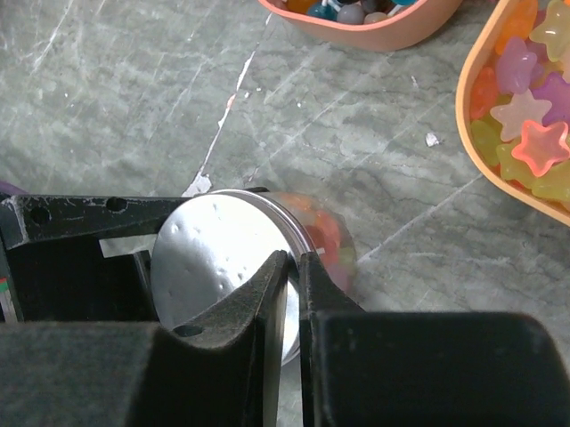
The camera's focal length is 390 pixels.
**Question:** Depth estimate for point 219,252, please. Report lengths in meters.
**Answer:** Estimated at 0.169 meters.

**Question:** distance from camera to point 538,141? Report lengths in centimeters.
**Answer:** Point 538,141 sits about 14.1 centimeters away.

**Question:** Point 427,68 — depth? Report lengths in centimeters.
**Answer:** Somewhere near 18.1 centimeters.

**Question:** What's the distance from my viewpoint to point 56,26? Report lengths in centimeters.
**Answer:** Around 31.5 centimeters.

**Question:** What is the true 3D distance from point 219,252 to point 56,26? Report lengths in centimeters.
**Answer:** I'd say 26.9 centimeters.

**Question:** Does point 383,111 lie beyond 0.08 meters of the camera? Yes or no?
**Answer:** Yes.

